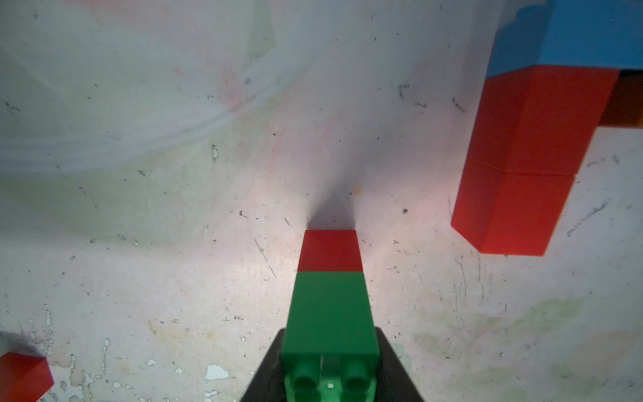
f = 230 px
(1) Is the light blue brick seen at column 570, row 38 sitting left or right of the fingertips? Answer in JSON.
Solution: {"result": "right"}
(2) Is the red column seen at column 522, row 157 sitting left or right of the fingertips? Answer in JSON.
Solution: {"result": "right"}
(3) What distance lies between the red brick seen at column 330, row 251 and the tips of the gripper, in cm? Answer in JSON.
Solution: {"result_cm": 3.9}
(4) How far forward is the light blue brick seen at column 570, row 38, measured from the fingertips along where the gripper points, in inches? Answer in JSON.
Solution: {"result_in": 1.7}
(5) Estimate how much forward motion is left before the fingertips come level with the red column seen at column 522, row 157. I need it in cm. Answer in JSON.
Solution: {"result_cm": 3.8}
